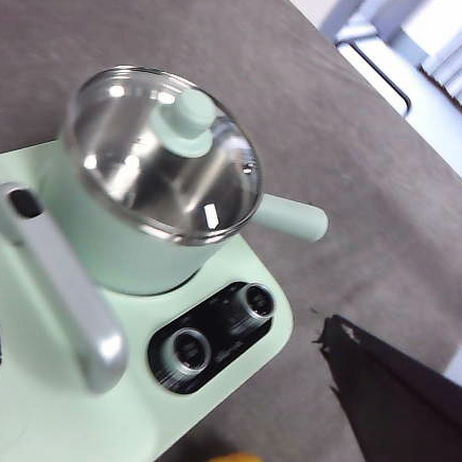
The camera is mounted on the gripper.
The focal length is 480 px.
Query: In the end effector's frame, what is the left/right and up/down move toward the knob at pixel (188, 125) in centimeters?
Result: right: 1.6, then up: 1.6
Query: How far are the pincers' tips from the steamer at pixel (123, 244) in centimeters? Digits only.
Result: 19.8
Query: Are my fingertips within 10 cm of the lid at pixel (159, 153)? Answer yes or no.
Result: no
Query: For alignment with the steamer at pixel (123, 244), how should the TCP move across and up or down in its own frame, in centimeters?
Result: left: 2.7, then down: 5.7
